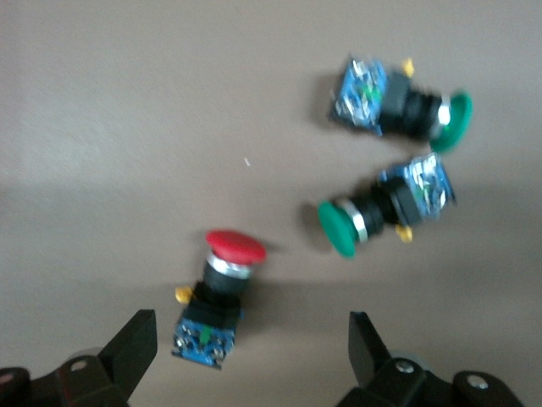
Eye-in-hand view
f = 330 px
Say whether the arm needs to shift left or right to align with the red button at column 222, row 289.
The answer is left.
How much do I need to move up or down, in my own frame, to center the gripper on the red button at column 222, row 289? No need to be exact.
Move 12 millimeters up.
